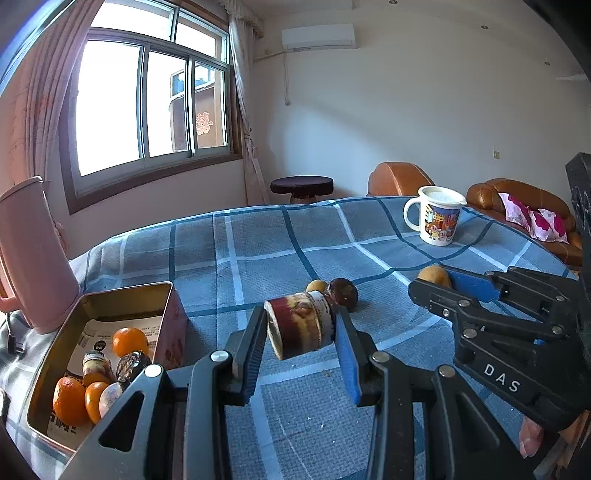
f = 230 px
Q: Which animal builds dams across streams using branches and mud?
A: The beaver
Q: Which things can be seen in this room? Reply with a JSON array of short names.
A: ["pink pitcher", "open box", "orange fruits", "patterned cylindrical object", "mug", "robot grippers", "stool", "brown leather seats", "pink and white cushions", "window", "curtains", "air conditioner"]
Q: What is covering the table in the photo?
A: The table is covered with a blue plaid cloth.
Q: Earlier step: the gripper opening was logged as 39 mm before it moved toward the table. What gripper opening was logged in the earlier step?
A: 39 mm
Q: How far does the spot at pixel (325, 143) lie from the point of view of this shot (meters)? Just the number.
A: 2.310
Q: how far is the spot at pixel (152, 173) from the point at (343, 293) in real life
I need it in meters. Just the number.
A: 1.431
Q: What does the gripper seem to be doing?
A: It seems to be picking up or moving a small patterned cylindrical object, perhaps to or from the open box.
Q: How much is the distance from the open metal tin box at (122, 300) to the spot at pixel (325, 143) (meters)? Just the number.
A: 2.521
